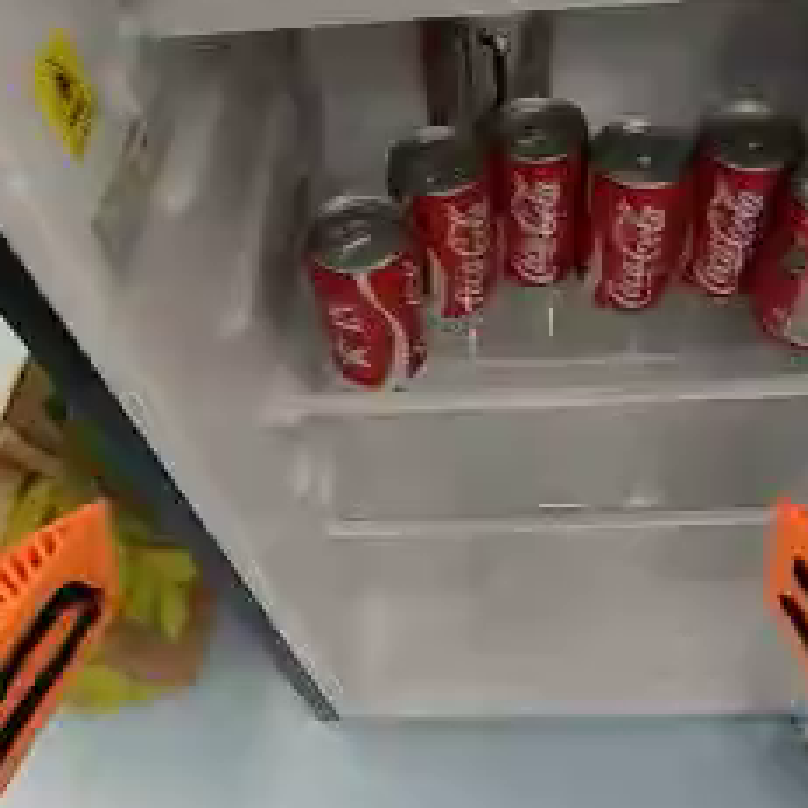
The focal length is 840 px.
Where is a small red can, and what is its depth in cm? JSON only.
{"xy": [634, 187], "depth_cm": 42.3}
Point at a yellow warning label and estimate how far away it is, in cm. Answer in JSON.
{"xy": [61, 82], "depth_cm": 26.2}
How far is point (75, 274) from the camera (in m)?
0.27
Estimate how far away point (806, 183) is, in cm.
40.9
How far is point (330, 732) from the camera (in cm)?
73.7
